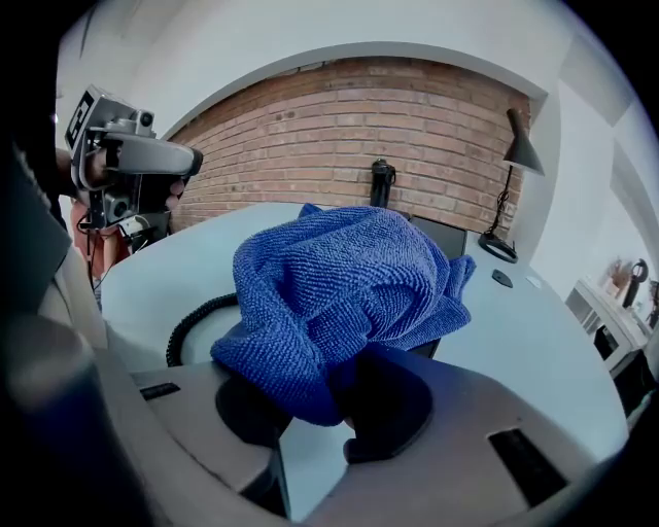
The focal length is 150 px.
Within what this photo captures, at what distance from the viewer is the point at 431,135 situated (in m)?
0.431

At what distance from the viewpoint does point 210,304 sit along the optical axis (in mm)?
178

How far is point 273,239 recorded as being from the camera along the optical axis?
3.12 inches

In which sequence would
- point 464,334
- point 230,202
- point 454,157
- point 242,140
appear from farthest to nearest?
point 230,202 > point 242,140 > point 454,157 > point 464,334

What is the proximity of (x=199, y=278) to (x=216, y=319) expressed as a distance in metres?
0.127

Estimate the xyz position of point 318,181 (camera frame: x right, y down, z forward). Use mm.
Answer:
(-53, -384, 684)

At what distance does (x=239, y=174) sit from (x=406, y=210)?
965 millimetres

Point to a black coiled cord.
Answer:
(187, 328)

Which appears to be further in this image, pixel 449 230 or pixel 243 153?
pixel 243 153

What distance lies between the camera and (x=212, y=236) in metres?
0.401

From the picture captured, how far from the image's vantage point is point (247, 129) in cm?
65.2

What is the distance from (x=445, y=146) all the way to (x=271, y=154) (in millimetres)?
803

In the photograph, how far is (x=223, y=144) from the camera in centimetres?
74.2

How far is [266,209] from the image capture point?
26.20 inches

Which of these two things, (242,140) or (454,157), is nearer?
(454,157)

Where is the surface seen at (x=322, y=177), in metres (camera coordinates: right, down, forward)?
(-0.033, -0.397, 0.668)

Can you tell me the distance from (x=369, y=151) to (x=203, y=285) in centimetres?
70.3

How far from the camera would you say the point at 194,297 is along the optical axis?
0.646ft
